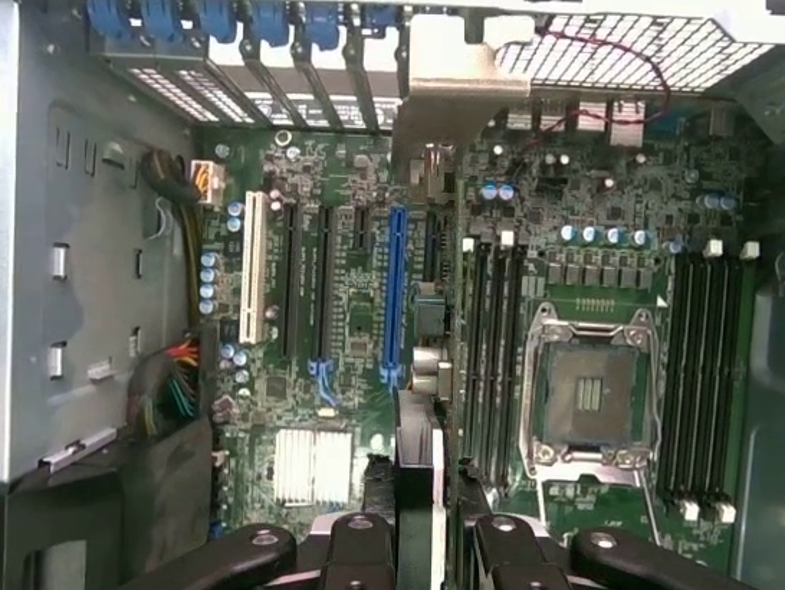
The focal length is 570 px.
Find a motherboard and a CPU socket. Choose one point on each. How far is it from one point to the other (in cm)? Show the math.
Motherboard: pixel (565, 268), depth ≈ 32.2 cm
CPU socket: pixel (588, 410), depth ≈ 32.7 cm
Offset across the image ≈ 8.4 cm
Depth offset = 32.7 - 32.2 = 0.5 cm
Distance = √(offset across the image² + depth offset²) = √(8.4² + 0.5²) = 8.4 cm
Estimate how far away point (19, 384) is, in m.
0.197
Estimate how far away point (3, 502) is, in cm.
19.2
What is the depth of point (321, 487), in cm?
33.3
